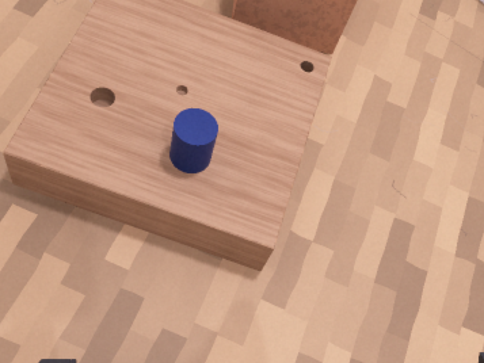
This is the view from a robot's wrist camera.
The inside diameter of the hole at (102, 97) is 1.0 cm.
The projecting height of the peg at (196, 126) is 2.0 cm.
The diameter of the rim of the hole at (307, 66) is 0.6 cm.
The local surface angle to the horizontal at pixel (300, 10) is 90°.
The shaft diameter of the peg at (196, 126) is 1.6 cm.
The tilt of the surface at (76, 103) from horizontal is 0°.
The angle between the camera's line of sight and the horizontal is 58°.
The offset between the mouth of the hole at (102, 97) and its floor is 0.8 cm.
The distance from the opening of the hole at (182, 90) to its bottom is 0.3 cm.
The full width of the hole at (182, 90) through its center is 0.5 cm.
